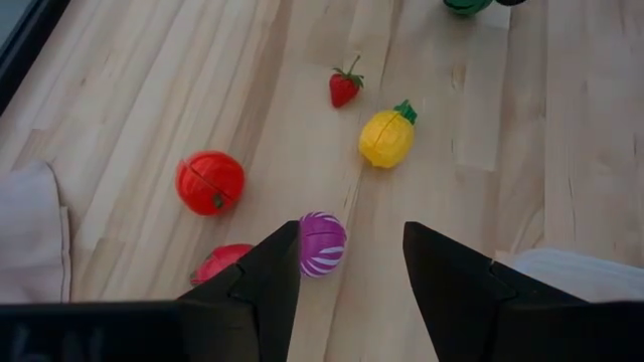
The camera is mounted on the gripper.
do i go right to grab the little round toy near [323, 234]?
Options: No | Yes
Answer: No
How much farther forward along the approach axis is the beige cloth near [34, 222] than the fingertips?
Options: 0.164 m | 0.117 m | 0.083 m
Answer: 0.164 m
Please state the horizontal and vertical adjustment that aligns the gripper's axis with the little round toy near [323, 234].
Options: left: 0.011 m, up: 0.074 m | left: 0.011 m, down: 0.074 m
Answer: left: 0.011 m, down: 0.074 m
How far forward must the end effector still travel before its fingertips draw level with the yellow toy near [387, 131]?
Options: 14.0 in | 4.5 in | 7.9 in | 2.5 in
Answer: 7.9 in
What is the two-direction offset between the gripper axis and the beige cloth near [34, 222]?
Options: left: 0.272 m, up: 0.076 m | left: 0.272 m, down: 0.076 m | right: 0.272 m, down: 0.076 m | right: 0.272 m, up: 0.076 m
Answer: left: 0.272 m, down: 0.076 m
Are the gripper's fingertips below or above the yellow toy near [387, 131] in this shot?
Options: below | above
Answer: below
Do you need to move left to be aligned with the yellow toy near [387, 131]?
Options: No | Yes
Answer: No
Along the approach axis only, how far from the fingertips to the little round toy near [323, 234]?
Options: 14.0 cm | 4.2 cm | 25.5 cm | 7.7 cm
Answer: 14.0 cm
